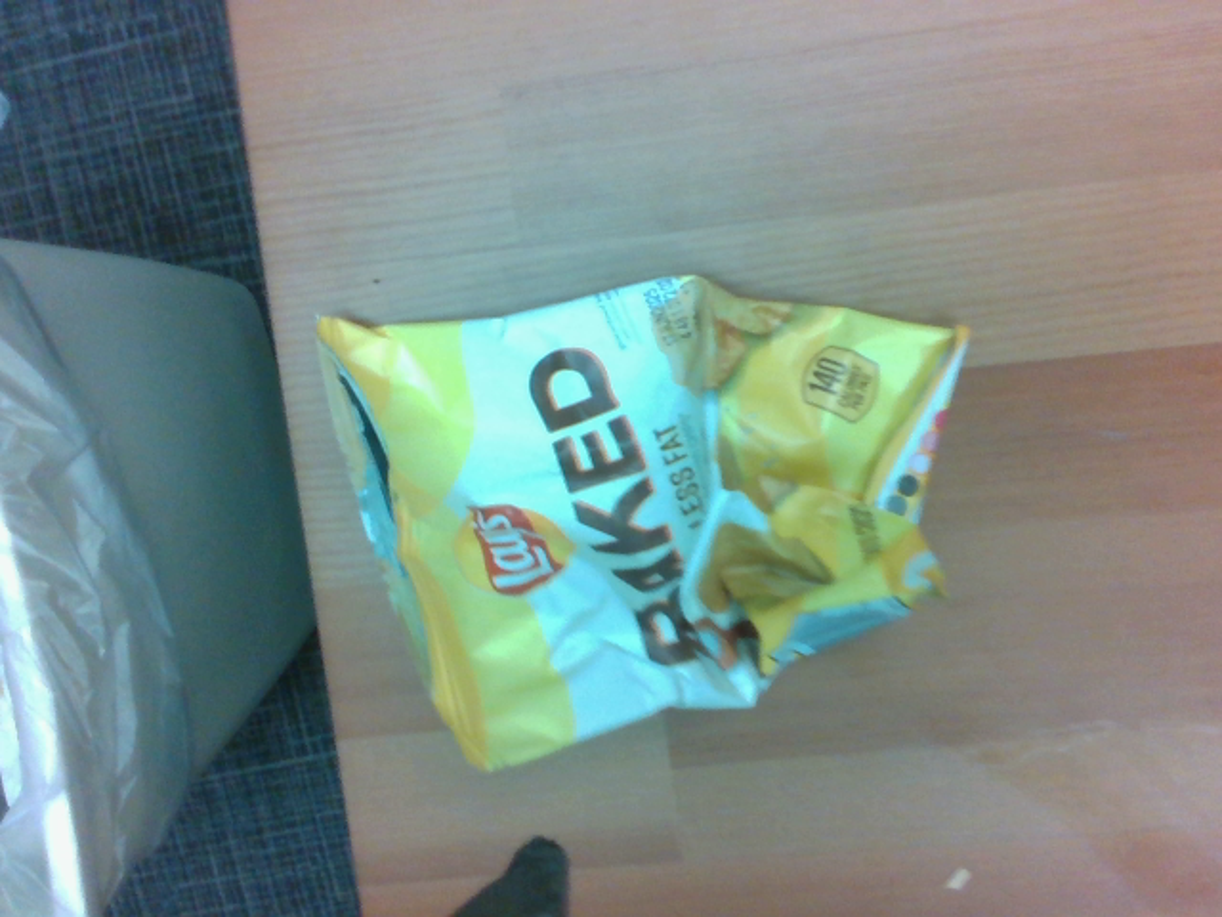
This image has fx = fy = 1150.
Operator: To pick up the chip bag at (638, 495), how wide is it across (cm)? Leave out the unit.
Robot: 14.1
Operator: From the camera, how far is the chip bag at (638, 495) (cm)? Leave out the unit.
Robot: 28.7
